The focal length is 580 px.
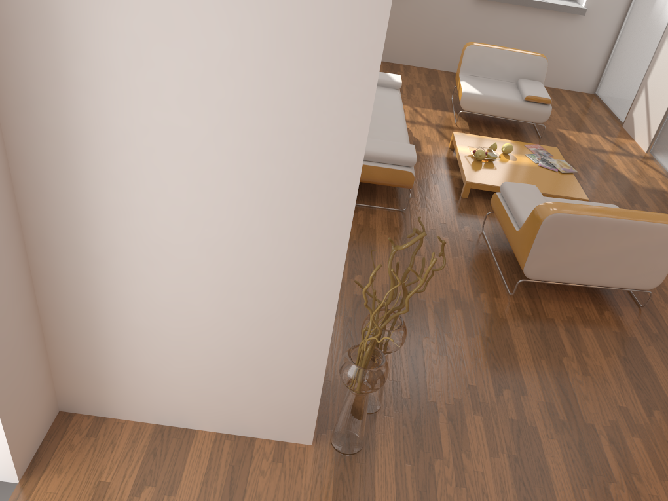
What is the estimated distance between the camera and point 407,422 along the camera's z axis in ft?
9.04

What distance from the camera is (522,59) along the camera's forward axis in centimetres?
617

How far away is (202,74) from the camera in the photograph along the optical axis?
65.4 inches

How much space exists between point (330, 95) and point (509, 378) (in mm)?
2044

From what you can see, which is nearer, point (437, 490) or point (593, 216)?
point (437, 490)

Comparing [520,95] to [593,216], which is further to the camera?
[520,95]

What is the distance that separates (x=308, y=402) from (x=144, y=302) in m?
0.79

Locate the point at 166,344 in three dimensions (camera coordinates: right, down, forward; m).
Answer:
(-0.66, 0.37, 2.28)

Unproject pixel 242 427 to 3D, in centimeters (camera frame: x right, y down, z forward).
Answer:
(-40, 78, 254)

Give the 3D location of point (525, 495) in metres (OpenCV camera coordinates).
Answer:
(0.83, 1.06, 2.52)

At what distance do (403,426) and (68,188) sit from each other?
178 centimetres

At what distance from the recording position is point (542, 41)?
285 inches

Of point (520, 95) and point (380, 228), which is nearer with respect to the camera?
point (380, 228)

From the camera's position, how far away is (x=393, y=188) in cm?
468

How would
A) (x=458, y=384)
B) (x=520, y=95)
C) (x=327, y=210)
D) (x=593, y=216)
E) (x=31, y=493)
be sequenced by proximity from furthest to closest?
(x=520, y=95), (x=593, y=216), (x=458, y=384), (x=31, y=493), (x=327, y=210)

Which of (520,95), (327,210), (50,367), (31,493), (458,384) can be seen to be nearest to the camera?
(327,210)

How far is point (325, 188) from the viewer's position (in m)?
1.85

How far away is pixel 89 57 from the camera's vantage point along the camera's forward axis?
5.43 ft

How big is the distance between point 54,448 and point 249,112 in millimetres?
1673

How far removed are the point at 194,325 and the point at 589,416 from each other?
2.04 m

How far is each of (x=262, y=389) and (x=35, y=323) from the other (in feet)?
2.99

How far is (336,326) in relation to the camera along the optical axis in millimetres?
3242

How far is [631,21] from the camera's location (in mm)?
6843
